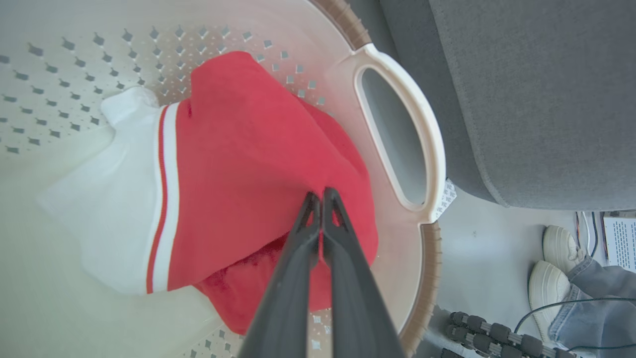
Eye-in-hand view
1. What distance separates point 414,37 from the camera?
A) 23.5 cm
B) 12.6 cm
A)
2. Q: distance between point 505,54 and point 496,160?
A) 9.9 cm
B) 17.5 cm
A)
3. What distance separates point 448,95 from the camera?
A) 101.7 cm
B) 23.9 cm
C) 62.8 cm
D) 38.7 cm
B)
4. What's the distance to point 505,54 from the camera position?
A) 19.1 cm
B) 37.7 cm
A)
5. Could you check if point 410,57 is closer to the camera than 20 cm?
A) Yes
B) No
B)
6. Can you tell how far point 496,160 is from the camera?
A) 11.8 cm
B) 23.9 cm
B)
